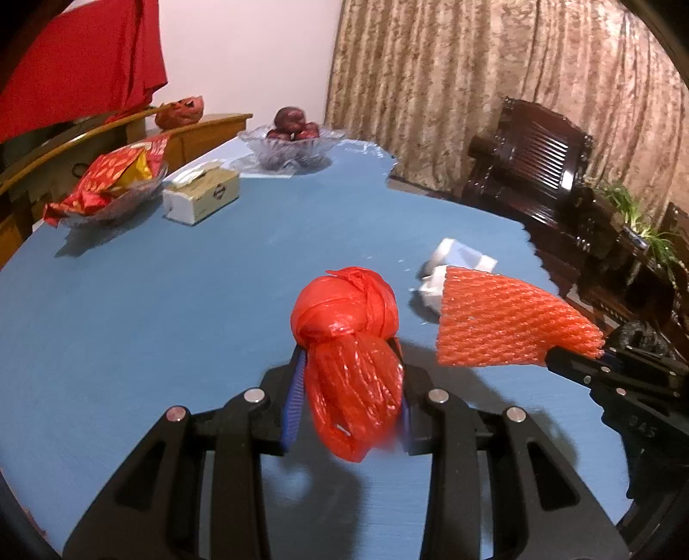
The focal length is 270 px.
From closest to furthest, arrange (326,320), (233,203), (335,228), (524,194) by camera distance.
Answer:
(326,320) < (335,228) < (233,203) < (524,194)

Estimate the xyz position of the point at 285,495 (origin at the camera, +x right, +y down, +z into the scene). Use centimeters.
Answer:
(-4.0, 13.9, 12.9)

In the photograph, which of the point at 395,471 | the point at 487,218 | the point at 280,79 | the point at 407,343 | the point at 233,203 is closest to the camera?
the point at 395,471

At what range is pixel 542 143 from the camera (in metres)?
1.23

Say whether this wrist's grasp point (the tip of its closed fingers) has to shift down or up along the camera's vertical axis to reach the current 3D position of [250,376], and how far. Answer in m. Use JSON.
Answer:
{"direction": "down", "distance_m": 0.041}

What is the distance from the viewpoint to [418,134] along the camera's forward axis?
189.8cm

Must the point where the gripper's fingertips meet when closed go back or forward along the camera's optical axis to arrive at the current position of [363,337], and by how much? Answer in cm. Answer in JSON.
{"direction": "back", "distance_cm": 3.3}

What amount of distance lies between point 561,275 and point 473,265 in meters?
1.22

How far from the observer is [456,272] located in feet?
0.56

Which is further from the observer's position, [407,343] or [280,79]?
[280,79]

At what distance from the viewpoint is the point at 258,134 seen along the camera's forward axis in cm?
57.3

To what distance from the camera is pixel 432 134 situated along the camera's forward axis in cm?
183.9

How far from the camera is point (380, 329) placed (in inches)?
4.37

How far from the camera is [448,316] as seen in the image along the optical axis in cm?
16.0

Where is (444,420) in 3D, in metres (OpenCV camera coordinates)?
(0.028, 0.039, 0.065)

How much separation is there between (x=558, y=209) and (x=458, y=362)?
183.6cm

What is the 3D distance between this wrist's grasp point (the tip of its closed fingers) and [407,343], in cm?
12.3

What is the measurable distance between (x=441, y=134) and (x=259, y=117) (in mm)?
1421

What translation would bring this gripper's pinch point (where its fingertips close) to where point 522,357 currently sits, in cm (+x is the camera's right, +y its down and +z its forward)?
(11.6, 1.4, 1.2)

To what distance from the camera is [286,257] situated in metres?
0.32

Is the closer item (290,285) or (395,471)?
(395,471)

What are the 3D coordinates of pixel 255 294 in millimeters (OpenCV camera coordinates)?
(-96, 12, 267)

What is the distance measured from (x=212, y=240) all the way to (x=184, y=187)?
0.351ft

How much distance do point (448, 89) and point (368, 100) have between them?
2.342ft

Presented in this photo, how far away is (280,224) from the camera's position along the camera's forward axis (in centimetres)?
37.6

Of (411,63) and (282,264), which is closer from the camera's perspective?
(282,264)

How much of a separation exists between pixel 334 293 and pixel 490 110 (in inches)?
83.93
